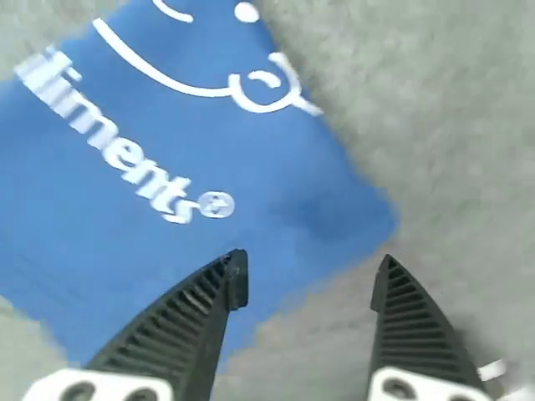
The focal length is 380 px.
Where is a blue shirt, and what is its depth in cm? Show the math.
Pixel: (168, 167)
Edges: (57, 46), (252, 334)
Span in the image = sqrt((252 - 57)**2 + (334 - 46)**2) = 348 px
Physical span ~ 17.2 cm
Depth = focal length * physical span / span in the image = 380 * 17.2 / 348 = 18.8 cm
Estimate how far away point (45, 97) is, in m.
0.172
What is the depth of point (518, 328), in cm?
22.9
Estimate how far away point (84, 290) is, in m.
0.193
